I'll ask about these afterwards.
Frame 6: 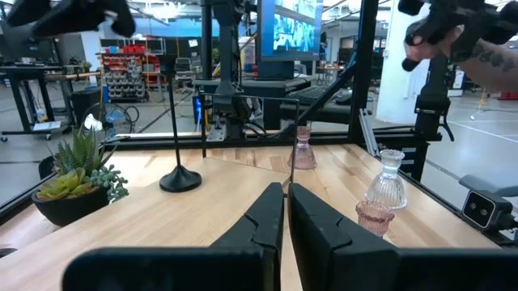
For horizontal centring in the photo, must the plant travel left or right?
right
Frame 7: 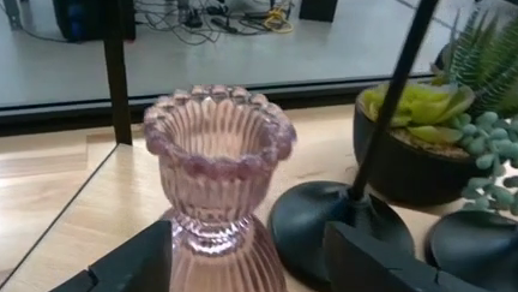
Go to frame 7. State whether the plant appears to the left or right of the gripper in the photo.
right
